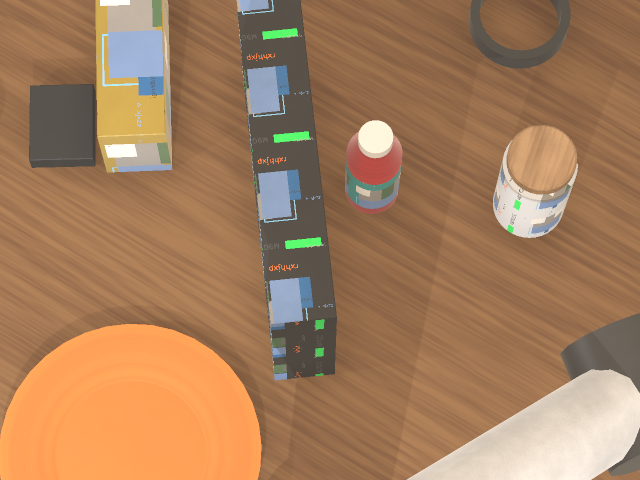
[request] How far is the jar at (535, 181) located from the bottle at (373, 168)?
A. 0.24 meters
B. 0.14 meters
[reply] B
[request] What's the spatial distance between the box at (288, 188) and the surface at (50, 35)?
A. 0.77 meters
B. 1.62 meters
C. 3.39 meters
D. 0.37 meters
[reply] D
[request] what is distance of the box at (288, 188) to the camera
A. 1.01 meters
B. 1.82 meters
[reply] B
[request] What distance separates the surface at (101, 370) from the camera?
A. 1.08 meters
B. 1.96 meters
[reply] B
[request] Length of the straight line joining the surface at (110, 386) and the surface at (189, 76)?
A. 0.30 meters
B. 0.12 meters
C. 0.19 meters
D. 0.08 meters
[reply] A
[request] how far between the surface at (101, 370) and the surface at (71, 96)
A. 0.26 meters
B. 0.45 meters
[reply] A
